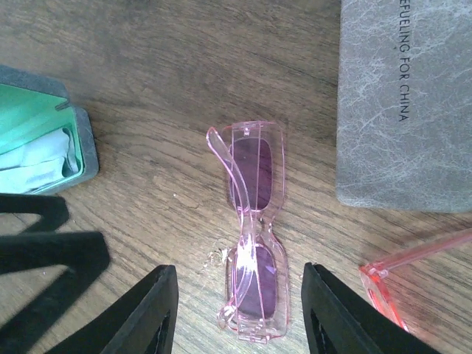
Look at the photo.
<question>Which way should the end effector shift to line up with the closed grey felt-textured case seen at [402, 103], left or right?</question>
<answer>right</answer>
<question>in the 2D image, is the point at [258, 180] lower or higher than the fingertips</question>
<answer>higher</answer>
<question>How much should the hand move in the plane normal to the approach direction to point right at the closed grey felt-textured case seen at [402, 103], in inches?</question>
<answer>right by 3.3, up by 1.7</answer>
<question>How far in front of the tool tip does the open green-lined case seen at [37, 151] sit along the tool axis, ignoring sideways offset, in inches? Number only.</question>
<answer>7.3</answer>
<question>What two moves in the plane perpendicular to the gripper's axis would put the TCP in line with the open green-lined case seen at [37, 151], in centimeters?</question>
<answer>left by 19.4, down by 2.2</answer>
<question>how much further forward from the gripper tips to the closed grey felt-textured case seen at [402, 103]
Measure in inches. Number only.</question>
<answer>3.0</answer>
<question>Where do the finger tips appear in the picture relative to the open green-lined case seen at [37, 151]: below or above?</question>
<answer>below</answer>
